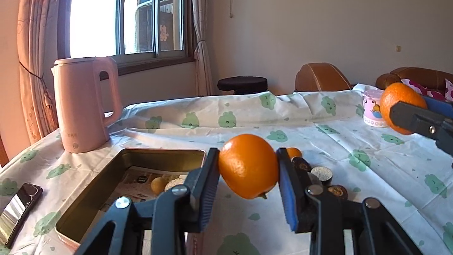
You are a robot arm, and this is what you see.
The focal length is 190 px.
the small orange fruit at <248, 167> grip opening:
3.3 centimeters
lens-to-small orange fruit at <248, 167> distance:
9.7 centimeters
d(the small orange fruit at <248, 167>, the pink kettle at <83, 122>):
43.1 centimeters
